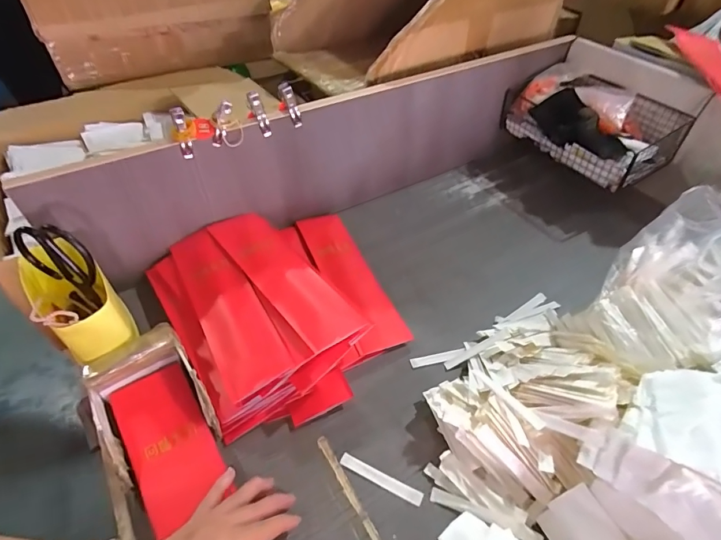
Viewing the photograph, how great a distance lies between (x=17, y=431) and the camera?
3.701 feet

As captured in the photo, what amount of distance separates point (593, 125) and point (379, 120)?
364 millimetres

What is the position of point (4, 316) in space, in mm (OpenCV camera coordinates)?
(-1284, 168, 1483)

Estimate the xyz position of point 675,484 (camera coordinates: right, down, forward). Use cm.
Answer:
(25.4, 17.4, 33.2)

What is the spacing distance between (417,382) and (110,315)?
0.360 metres

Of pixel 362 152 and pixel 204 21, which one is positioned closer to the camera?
pixel 362 152

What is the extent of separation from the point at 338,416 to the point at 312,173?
0.372 metres

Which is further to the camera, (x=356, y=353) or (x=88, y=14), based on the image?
(x=88, y=14)

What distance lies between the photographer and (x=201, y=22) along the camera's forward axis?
3.301 feet

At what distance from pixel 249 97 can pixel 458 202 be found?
412 millimetres

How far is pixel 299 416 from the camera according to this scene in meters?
0.469

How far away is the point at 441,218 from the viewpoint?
0.728 meters

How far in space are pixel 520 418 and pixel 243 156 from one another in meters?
0.477

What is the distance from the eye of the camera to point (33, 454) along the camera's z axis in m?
1.093

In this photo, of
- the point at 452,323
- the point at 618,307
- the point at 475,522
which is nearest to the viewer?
the point at 475,522

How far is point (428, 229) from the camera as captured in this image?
0.711 metres

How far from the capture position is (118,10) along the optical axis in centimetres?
94.6

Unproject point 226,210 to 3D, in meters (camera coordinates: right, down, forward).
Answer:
(-0.200, -0.089, 0.615)

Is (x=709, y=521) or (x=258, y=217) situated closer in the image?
(x=709, y=521)

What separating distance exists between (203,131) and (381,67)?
306mm

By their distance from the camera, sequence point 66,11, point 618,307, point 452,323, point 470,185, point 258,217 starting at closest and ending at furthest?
1. point 618,307
2. point 452,323
3. point 258,217
4. point 470,185
5. point 66,11

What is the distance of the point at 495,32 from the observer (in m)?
0.763

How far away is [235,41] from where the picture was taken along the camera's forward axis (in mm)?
1074
